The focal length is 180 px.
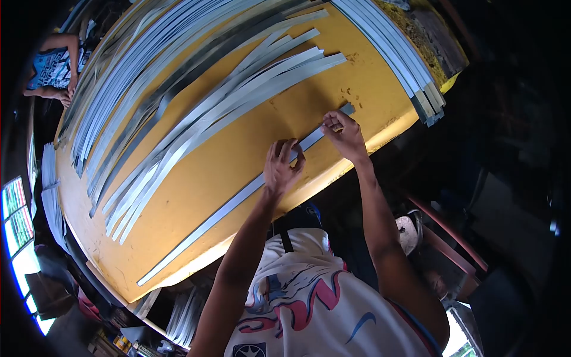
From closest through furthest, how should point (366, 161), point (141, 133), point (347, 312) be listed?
point (347, 312) < point (366, 161) < point (141, 133)

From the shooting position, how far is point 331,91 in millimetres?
423

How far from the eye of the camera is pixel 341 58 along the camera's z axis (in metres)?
0.39

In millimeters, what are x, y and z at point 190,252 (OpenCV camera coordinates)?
(-322, 222, 557)

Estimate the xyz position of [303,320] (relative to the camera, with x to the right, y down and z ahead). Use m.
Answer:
(0.032, 0.202, 0.225)

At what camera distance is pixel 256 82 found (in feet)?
1.33

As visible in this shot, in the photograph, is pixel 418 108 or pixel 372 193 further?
pixel 418 108

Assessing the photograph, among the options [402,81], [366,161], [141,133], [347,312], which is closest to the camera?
[347,312]

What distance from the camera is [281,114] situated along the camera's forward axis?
0.44 metres

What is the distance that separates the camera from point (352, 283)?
10.11 inches

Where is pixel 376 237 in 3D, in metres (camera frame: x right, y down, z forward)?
(0.214, 0.112, 0.367)

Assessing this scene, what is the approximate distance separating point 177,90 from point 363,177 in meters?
0.52

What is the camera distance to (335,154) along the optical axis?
1.521 feet

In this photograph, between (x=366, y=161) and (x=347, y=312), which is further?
(x=366, y=161)

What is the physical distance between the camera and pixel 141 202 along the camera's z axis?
0.50 m

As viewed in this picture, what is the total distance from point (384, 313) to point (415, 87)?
0.59m

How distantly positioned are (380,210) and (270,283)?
0.29m

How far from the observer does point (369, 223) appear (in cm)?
38.3

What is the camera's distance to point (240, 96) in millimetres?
418

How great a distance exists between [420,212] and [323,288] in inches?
37.73

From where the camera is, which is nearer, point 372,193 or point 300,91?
point 372,193

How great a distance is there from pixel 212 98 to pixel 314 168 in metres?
0.33

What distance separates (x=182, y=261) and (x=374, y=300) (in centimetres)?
63.0
